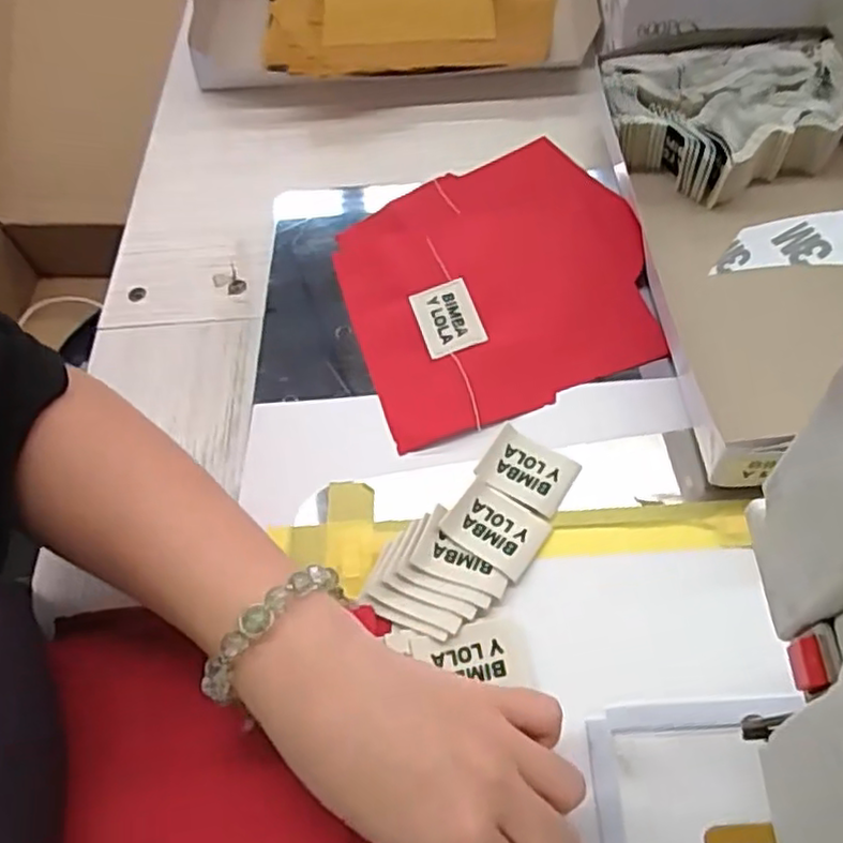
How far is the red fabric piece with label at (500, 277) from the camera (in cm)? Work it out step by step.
Opposite edges: (356, 342), (641, 228)
True size ≈ 19.0 cm
Apparent size = √((641 − 356)² + (342 − 228)²) = 307 px
Focal length ≈ 710 px
Distance = focal length × true size / apparent size = 710 × 19.0 / 307 = 43.9 cm
